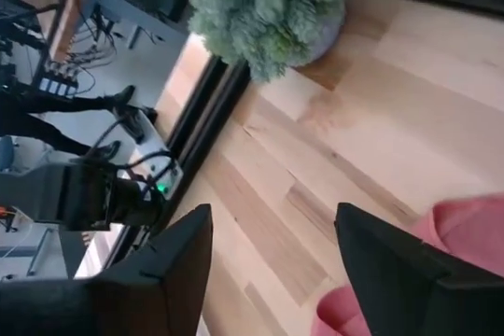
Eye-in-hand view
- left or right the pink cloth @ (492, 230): Right.
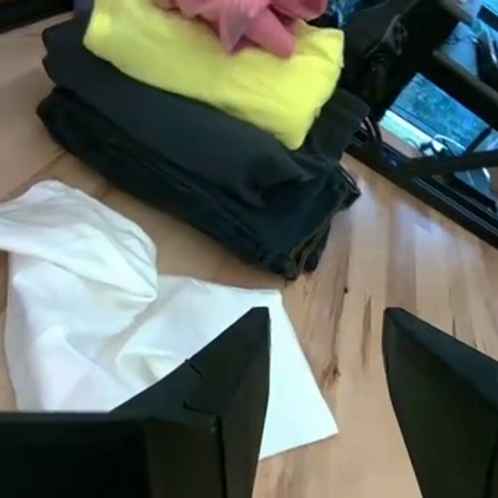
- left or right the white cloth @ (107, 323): Left.
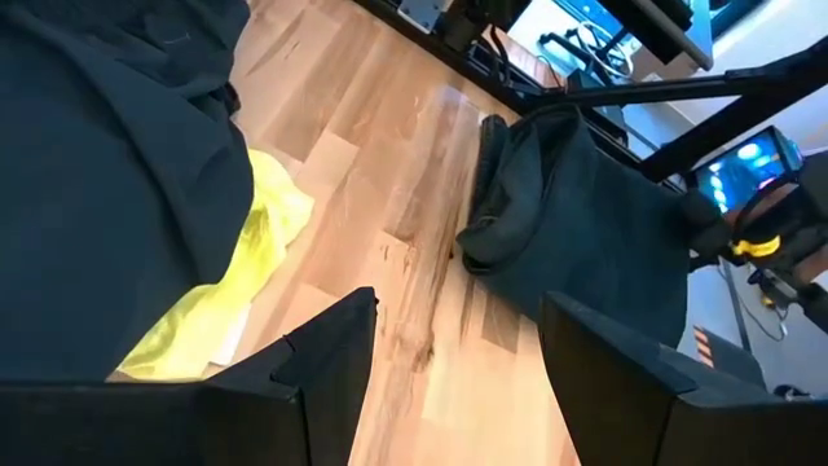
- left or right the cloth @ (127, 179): Left.
